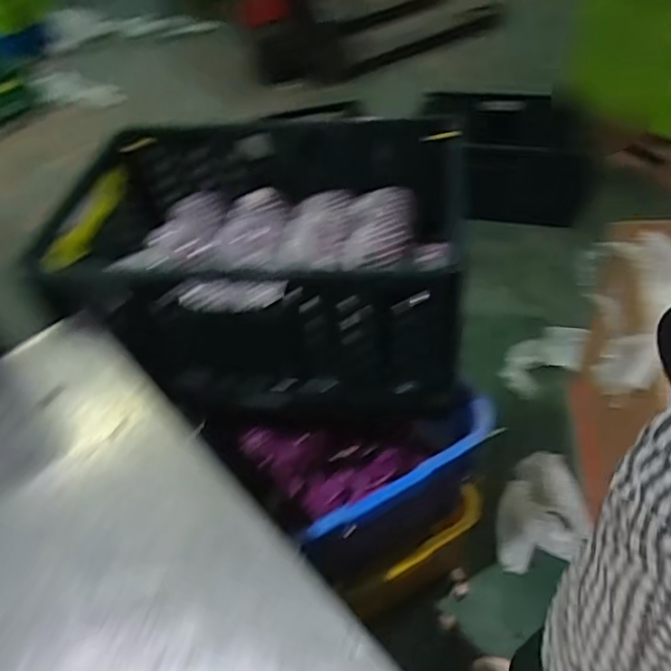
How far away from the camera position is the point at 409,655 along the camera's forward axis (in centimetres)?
110.6

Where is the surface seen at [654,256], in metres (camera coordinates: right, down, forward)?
(0.647, -0.161, 1.180)

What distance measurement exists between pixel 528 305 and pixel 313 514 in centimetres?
115.5

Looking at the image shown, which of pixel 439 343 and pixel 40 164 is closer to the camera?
pixel 439 343

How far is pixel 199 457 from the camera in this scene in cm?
62.1

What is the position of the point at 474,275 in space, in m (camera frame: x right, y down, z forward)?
(0.446, -0.193, 1.868)

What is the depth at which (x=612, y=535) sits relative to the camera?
1.266ft

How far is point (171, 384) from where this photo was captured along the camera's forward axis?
0.909 m

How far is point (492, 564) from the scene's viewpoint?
128.1 centimetres

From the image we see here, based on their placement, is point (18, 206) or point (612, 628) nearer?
point (612, 628)

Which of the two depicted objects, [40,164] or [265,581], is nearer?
[265,581]

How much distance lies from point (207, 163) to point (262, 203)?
137 millimetres

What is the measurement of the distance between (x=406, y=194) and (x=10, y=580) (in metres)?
0.749

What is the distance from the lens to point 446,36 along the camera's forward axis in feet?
7.869

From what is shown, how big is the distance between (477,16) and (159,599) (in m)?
2.569

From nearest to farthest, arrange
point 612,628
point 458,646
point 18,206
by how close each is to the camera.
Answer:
point 612,628 → point 458,646 → point 18,206

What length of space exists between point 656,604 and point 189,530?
39.9 centimetres

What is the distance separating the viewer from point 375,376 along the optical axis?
82.7 cm

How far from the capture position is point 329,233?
0.931 metres

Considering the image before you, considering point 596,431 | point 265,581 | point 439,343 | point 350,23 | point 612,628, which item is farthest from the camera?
point 350,23

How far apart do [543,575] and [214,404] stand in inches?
32.91

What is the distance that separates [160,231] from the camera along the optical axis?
1.030m

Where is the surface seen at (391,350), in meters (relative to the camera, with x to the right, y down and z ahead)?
(0.077, 0.021, 0.802)
